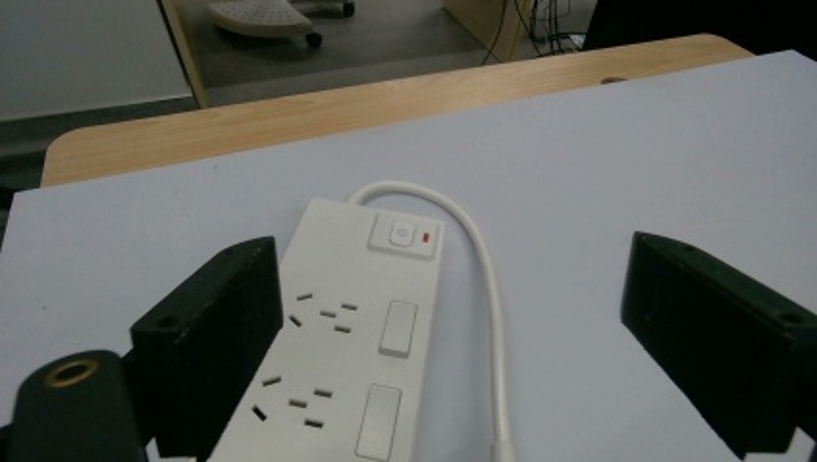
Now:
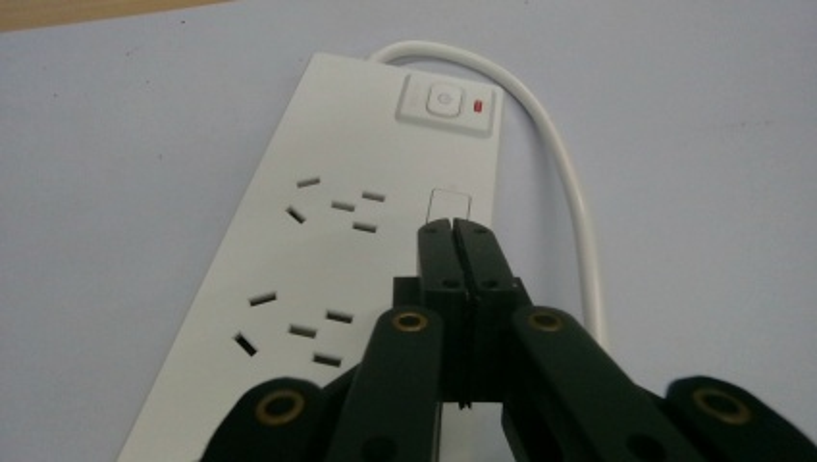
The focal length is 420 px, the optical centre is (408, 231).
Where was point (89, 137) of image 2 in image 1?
[147, 259]
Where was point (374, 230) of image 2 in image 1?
[349, 331]
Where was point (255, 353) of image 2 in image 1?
[265, 419]
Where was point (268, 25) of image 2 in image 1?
[278, 168]
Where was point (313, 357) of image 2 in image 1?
[304, 421]
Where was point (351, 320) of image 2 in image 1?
[331, 395]
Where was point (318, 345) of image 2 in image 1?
[308, 413]
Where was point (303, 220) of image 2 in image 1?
[300, 324]
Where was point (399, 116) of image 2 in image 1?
[370, 246]
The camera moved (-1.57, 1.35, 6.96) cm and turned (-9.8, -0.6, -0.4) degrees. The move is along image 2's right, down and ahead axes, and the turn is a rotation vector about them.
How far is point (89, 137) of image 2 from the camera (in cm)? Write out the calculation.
Match in image 1: (147, 259)
Lens distortion: small
With the camera's turn undone = (147, 259) rotated by (9.8, 0.6, 0.4) degrees = (152, 185)
Disparity in x = 152 - 89 = 63 px
Pixels from centre = 152 - 408 = -256 px
Depth = (focal length · move right - pixels from centre · move ahead) / disparity = (420 · (-1.57) - (-256) · 6.96) / 63 = (-659.4 - (-1781.76)) / 63 = 1122.36 / 63 = 17.8 cm
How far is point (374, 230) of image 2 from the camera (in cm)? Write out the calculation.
Match in image 1: (349, 331)
Lens distortion: small
With the camera's turn undone = (349, 331) rotated by (9.8, 0.6, 0.4) degrees = (354, 257)
Disparity in y = 257 - 230 = 27 px
Pixels from centre = 257 - 231 = 26 px
Depth = (focal length · move down - pixels from centre · move ahead) / disparity = (420 · 1.35 - 26 · 6.96) / 27 = (567 - 180.96) / 27 = 386.04 / 27 = 14.3 cm
